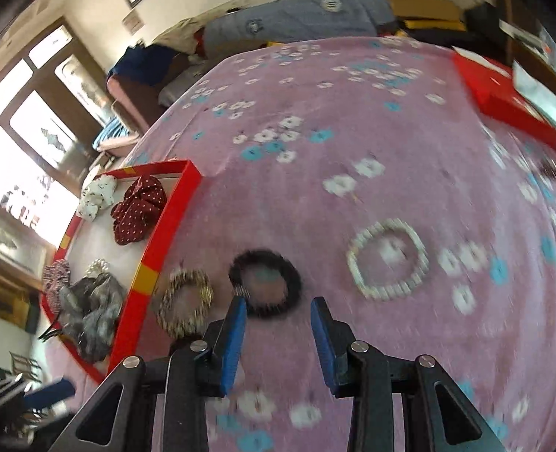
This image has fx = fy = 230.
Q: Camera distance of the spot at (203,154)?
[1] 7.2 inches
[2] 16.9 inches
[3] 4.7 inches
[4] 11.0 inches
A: [4]
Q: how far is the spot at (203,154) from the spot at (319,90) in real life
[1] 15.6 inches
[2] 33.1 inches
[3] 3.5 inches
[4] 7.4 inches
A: [4]
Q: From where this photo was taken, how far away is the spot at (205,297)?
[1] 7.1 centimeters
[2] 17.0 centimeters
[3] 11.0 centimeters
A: [2]
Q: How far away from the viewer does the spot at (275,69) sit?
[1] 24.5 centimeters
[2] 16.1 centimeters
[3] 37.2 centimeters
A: [3]
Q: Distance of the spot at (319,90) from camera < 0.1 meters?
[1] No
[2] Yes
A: [1]
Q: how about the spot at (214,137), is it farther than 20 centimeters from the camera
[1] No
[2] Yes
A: [2]
